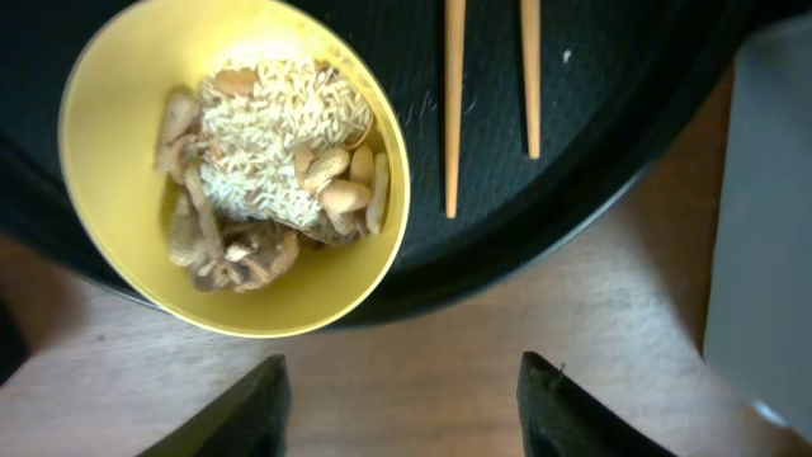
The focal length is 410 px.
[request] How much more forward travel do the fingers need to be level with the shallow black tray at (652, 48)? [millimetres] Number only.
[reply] 102
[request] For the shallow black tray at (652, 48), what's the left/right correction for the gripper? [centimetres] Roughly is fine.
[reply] 10 right
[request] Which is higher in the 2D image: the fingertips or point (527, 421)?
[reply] the fingertips
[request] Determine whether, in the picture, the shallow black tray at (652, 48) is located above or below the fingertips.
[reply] above
